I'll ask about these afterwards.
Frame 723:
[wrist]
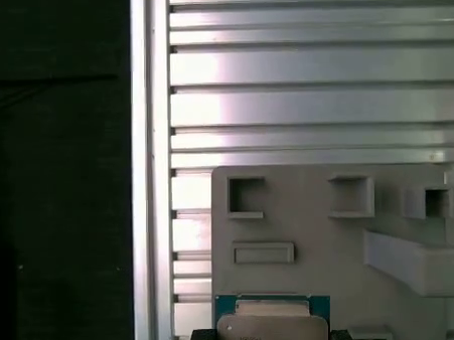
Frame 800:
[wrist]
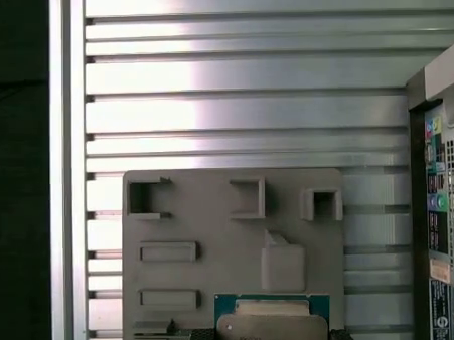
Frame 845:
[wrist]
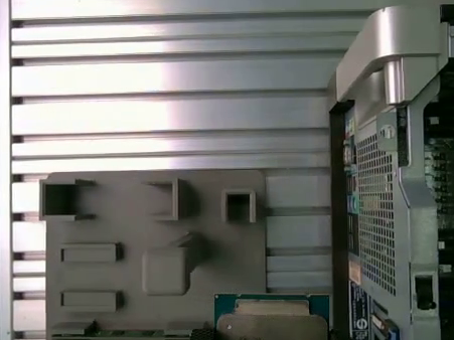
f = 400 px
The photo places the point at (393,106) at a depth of 0.25m.
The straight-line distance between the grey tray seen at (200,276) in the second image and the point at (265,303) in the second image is 0.24m.
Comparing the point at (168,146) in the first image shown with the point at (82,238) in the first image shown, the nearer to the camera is the point at (168,146) in the first image shown.
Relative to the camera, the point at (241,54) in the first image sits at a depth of 0.39m.
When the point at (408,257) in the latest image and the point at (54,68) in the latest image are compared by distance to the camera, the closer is the point at (408,257) in the latest image.
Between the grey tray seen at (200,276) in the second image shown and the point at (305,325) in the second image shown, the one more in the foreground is the point at (305,325) in the second image shown.
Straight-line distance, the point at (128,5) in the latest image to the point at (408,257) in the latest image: 0.36m.
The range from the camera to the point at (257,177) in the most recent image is 0.40m.
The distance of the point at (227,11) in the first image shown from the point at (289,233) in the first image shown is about 0.22m.
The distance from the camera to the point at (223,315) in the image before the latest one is 0.15m.
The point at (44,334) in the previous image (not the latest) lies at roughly 1.23m from the camera.
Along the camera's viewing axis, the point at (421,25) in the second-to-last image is 0.40m out.
